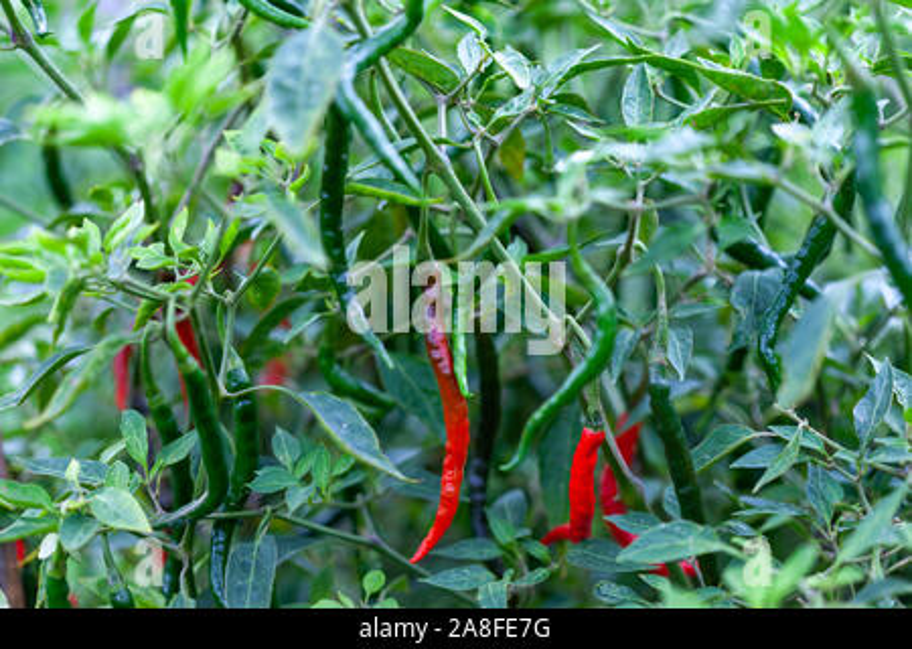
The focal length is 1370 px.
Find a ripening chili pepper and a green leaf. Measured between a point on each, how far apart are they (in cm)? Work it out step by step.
Ripening chili pepper: pixel (450, 424), depth ≈ 63.3 cm
Green leaf: pixel (302, 84), depth ≈ 47.7 cm
Difference in the image plane ≈ 13.9 cm
Depth difference = 63.3 − 47.7 = 15.6 cm
Straight-line distance = √(difference in the image plane² + depth difference²) = √(13.9² + 15.6²) = 20.9 cm
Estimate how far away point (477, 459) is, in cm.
73.9
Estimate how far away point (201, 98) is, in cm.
50.0
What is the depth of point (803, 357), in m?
0.49
